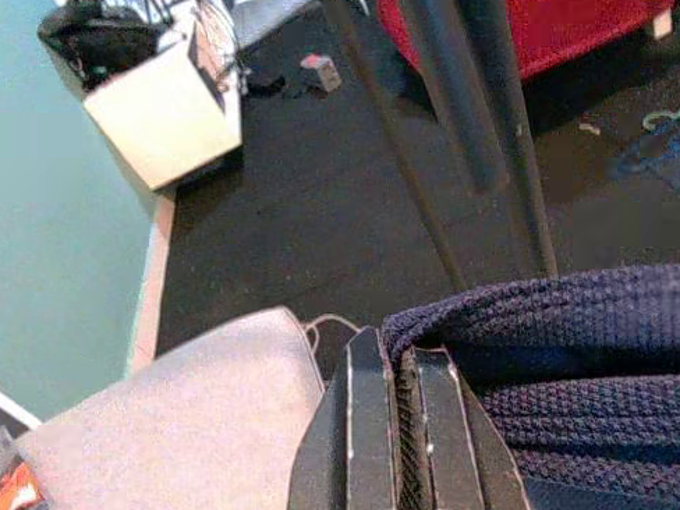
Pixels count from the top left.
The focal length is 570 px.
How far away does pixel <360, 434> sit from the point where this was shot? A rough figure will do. Pixel <360, 434> sits about 7 centimetres away.
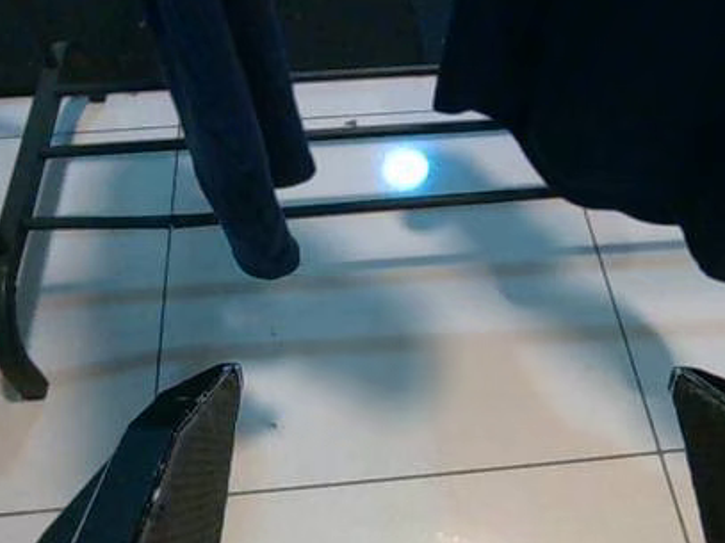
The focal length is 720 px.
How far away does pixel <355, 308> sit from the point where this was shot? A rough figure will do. Pixel <355, 308> sits about 88 centimetres away.
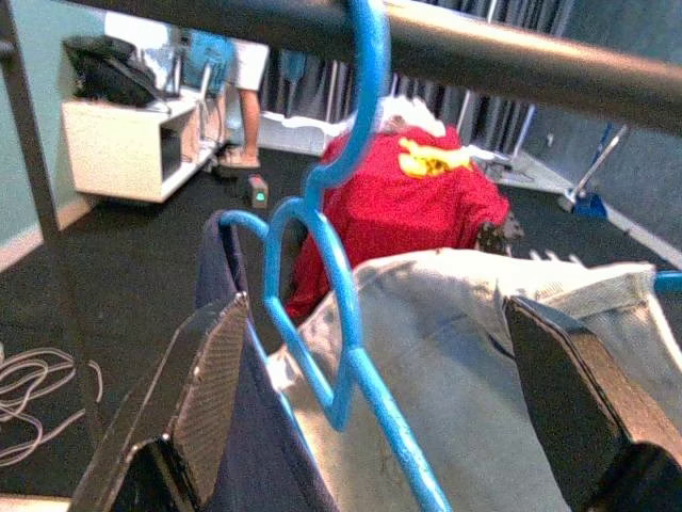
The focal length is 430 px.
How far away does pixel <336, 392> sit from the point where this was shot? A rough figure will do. Pixel <336, 392> sits about 14 centimetres away.
